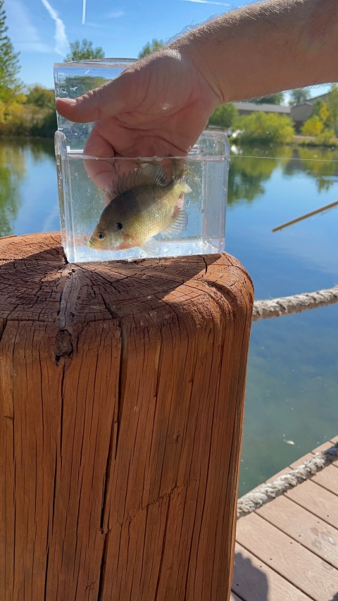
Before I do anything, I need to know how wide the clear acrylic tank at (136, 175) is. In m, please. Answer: I'd estimate 0.147 m.
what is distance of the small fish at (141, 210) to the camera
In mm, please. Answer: Approximately 456 mm.
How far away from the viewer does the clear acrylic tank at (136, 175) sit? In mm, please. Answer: Its depth is about 458 mm.
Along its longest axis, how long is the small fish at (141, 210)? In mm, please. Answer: It comes to about 90 mm.
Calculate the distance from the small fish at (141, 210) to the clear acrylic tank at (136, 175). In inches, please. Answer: 1.1 in or so.
